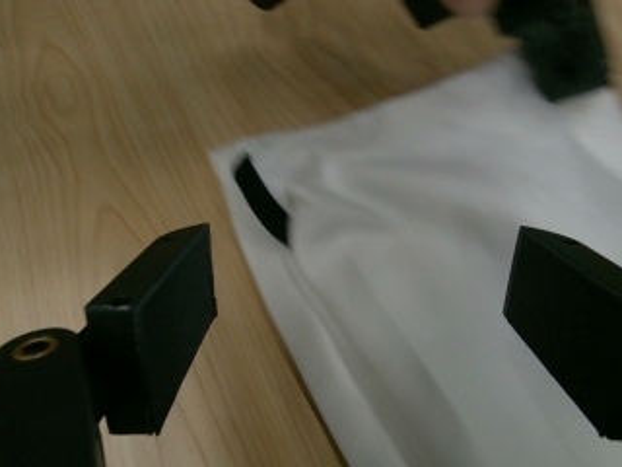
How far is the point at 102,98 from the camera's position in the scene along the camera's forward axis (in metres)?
0.189

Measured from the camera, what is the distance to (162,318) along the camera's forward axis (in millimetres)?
73

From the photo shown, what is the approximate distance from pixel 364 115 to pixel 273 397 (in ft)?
0.407

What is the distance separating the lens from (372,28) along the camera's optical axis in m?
0.218

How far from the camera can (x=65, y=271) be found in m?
0.154

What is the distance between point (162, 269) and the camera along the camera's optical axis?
77mm

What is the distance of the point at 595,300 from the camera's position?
72mm

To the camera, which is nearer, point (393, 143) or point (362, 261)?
point (362, 261)

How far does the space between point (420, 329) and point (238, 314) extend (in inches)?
2.57

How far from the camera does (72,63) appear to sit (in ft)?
0.647

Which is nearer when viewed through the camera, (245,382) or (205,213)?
(245,382)

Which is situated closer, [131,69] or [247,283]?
[247,283]

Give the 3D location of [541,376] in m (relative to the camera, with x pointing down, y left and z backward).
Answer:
(0.050, -0.080, -0.145)

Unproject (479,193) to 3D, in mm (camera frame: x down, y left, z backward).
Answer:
(-17, -70, -176)

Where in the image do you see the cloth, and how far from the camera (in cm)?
(490, 174), 18.0 cm

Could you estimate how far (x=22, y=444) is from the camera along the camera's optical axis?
1.82 inches

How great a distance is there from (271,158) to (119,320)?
4.80 inches

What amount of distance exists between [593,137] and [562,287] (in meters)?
0.149
